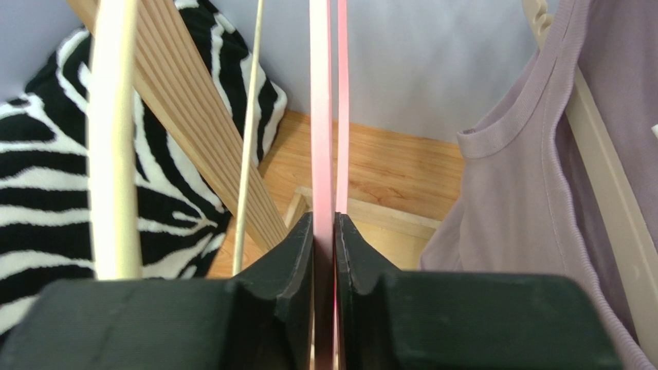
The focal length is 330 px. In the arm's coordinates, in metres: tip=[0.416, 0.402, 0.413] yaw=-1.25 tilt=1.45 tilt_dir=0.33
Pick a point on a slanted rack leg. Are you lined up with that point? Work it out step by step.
Slanted rack leg: at (193, 116)
Where the gripper would land if lowered vertically: (323, 221)
Offset right in the picture: about -0.094 m
Offset up in the picture: about 0.095 m
Picture right, in the arm's axes = (cos(yaw), sin(yaw)) = (cos(-1.25), sin(-1.25)) = (0.315, -0.949)
Picture up, in the arm's axes = (-sin(yaw), cos(yaw)) = (0.949, 0.315)
Move = offset right * picture right + offset up * picture up = -0.094 * (0.315, -0.949) + 0.095 * (0.949, 0.315) = (0.061, 0.119) m
Target = tip + move = (0.416, 0.402) + (0.061, 0.119) = (0.477, 0.521) m
Distance to move = sqrt(0.061^2 + 0.119^2) = 0.134 m
Lined up (within 0.02 m)? 0.134 >= 0.02, so no
